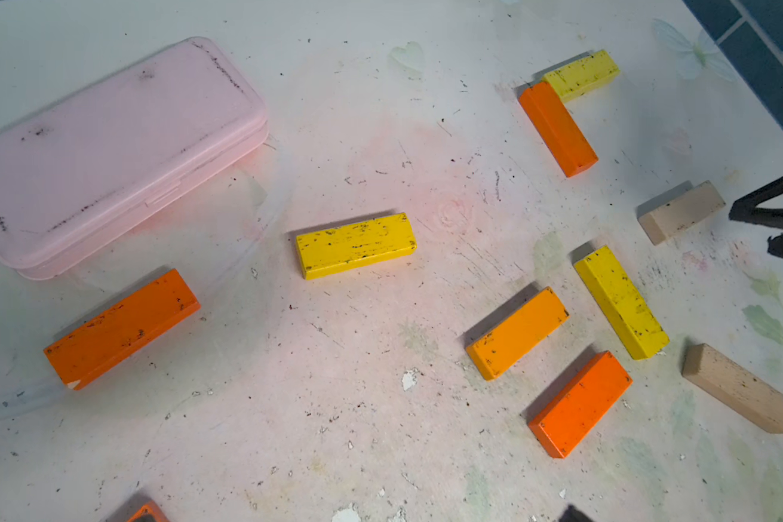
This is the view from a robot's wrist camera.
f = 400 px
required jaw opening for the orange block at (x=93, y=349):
3.1 cm
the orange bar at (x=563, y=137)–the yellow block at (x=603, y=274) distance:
12.3 cm
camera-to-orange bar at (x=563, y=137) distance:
36.5 cm
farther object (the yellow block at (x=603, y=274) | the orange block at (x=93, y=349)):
The yellow block
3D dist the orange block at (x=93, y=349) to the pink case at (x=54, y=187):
10.0 cm
